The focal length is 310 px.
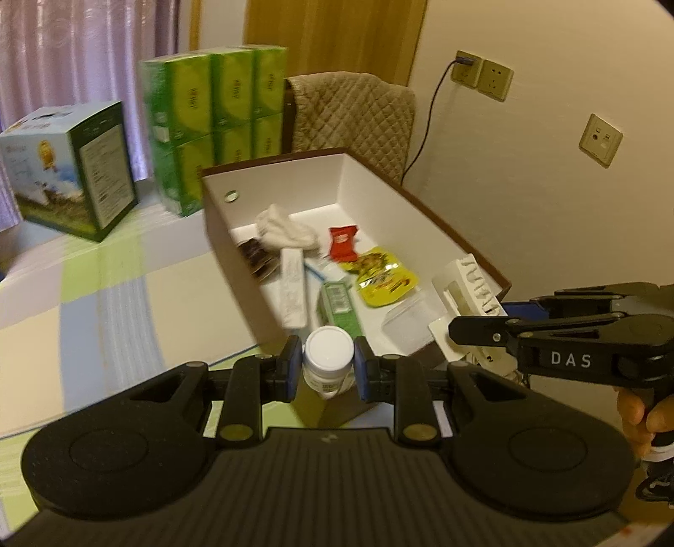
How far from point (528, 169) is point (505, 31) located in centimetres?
35.5

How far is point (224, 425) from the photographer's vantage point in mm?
62

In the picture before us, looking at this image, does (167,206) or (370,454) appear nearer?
(370,454)

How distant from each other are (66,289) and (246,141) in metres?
0.395

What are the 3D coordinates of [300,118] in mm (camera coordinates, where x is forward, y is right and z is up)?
(620, -61, 317)

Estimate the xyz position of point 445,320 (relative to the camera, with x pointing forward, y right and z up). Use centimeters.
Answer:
(20.2, 7.9, -3.7)

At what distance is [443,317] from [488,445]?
0.158 metres

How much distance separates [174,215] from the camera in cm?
49.5

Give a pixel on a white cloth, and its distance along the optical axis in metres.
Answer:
(287, 229), 0.415 metres

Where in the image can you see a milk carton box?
(72, 168)

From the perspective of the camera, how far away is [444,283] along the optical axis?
0.663 feet

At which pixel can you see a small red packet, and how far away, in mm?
[343,242], 463 mm

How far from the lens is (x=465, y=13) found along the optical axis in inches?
21.79

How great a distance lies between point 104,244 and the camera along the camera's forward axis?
420mm

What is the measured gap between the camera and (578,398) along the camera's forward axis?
0.612m

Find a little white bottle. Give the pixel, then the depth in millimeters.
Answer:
[329,362], 132 millimeters

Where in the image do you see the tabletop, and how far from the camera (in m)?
[127,295], 0.366 m

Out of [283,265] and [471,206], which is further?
[471,206]

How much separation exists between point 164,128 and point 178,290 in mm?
238

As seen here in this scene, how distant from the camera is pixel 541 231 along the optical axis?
0.647m

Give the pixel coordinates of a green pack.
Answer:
(339, 305)

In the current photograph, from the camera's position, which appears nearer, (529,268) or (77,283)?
(77,283)

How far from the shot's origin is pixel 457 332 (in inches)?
7.42
